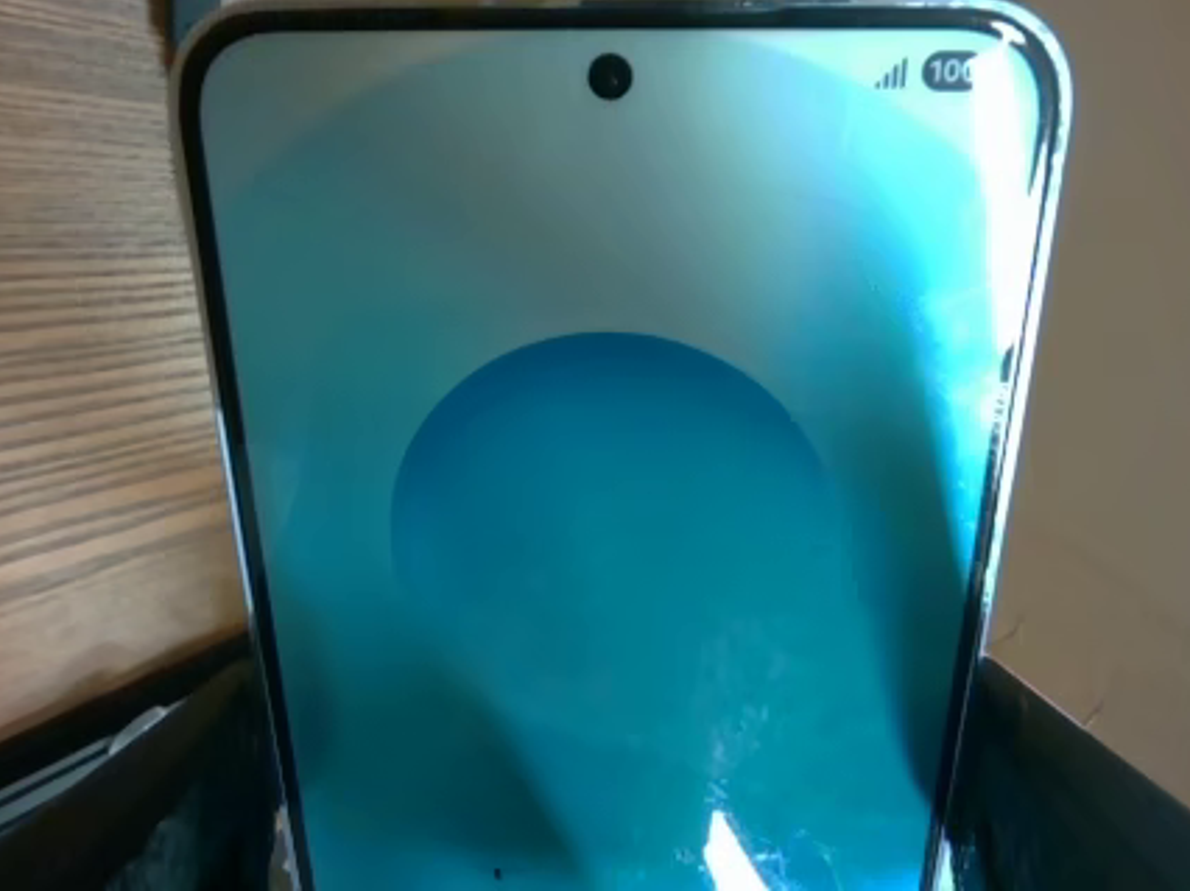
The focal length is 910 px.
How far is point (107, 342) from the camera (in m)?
0.265
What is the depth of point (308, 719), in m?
0.083
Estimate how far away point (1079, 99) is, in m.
0.763
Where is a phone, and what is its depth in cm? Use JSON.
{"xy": [621, 238], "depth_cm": 7.1}
